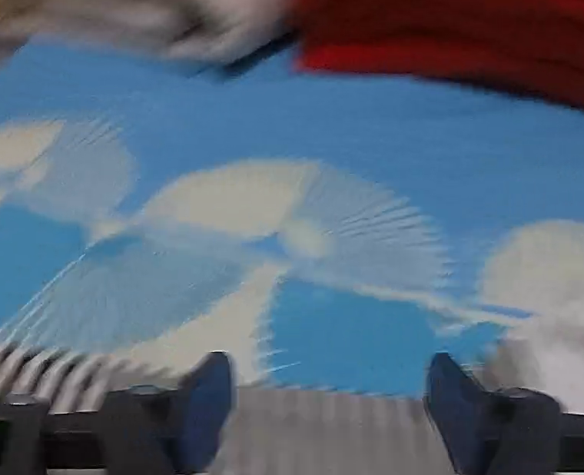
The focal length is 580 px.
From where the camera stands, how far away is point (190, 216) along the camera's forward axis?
0.495 metres

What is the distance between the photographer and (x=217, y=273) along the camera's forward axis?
0.437 meters

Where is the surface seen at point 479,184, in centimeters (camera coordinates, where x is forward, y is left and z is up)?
(54.2, -18.3, 5.3)

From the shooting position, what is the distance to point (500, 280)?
1.423 ft

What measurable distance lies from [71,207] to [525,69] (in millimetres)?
568

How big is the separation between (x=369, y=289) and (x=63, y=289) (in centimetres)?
23.5

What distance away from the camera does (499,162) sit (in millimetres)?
575

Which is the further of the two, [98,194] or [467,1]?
[467,1]

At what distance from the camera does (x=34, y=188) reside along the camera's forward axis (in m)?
0.525

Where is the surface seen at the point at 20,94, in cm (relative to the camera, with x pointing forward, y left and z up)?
(69.5, 36.8, 18.9)

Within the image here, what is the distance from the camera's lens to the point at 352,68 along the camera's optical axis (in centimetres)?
74.0

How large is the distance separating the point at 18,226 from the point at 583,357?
0.470 meters

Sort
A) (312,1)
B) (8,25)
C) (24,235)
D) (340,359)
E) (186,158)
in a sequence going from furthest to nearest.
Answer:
(8,25)
(312,1)
(186,158)
(24,235)
(340,359)

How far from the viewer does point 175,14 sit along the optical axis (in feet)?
2.403

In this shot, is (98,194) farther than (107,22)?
No

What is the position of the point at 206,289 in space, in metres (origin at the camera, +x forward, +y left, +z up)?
(0.422, 0.064, -0.038)

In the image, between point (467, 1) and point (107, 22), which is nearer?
point (467, 1)

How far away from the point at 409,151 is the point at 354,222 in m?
0.141

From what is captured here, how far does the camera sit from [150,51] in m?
0.766

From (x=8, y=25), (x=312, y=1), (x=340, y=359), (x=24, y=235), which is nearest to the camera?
(x=340, y=359)

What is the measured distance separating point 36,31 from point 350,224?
66.4 centimetres

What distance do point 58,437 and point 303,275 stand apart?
1.159 feet

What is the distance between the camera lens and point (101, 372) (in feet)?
1.168
